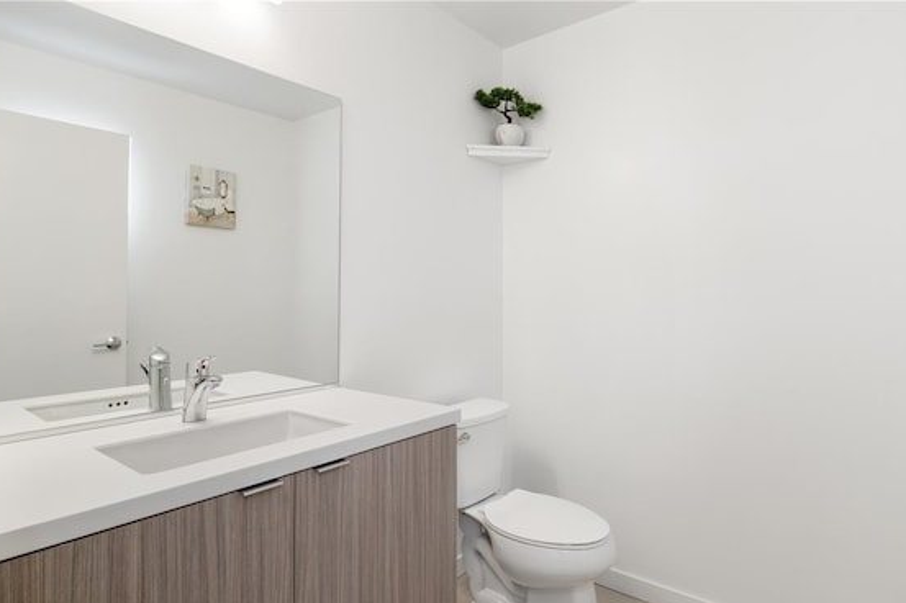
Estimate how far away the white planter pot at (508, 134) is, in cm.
228.8
